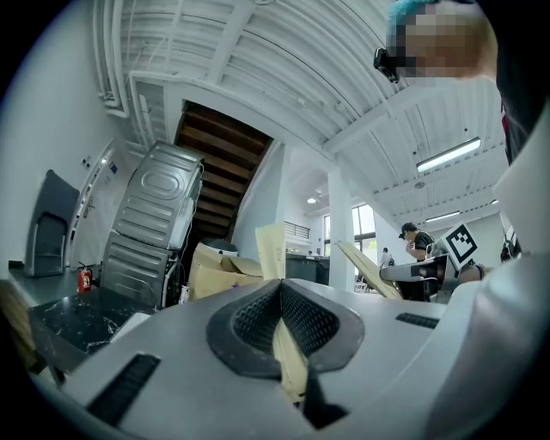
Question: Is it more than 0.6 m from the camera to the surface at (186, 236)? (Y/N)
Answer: Y.

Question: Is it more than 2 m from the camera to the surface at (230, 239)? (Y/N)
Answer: Y.

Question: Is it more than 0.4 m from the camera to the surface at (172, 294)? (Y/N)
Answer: Y.

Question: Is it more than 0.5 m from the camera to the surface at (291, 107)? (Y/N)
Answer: Y.

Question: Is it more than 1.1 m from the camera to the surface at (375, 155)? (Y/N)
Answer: Y.

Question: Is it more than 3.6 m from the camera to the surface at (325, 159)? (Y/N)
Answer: N.

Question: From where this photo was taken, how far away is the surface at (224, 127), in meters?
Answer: 1.37 m.

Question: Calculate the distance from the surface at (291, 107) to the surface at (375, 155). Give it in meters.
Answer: 1.50 m.

